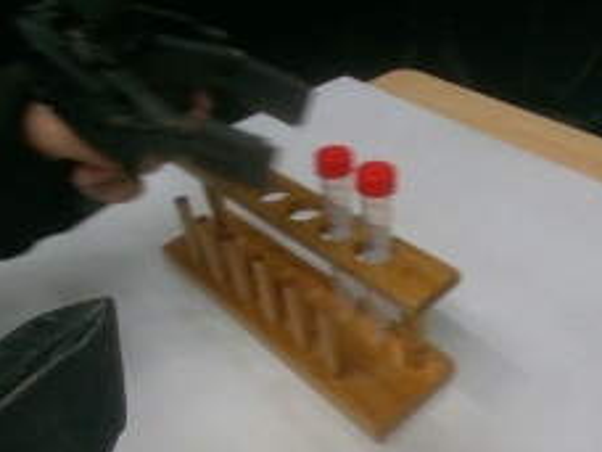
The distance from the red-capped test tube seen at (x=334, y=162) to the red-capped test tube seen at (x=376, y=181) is 0.031 m.
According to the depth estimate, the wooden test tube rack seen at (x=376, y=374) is 0.342 m from the camera.
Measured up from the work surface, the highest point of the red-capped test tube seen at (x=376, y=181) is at 0.133 m.
